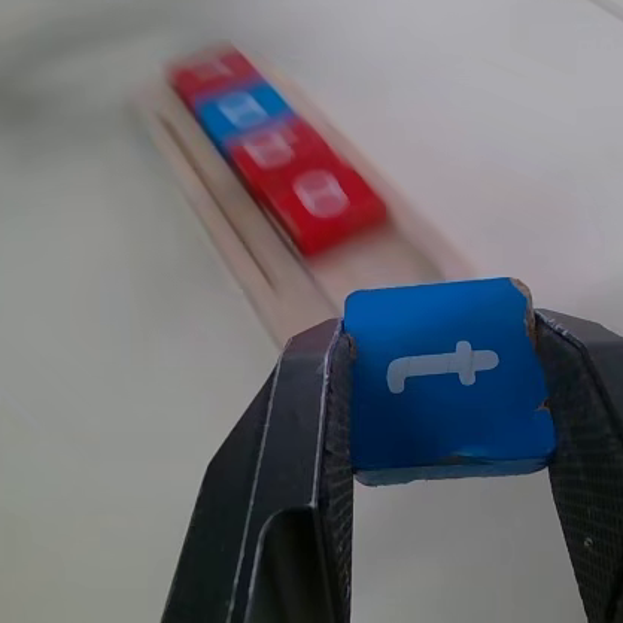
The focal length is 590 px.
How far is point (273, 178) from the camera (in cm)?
20.0
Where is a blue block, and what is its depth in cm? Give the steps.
Pixel: (452, 377)
Edges: (442, 283), (456, 475)
Apparent span = sqrt((456 - 442)^2 + (475 - 283)^2) = 193 px
Physical span: about 3.2 cm
Depth = focal length * physical span / apparent span = 590 * 3.2 / 193 = 9.8 cm
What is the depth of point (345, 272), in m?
0.182
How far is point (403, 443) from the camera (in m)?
0.087
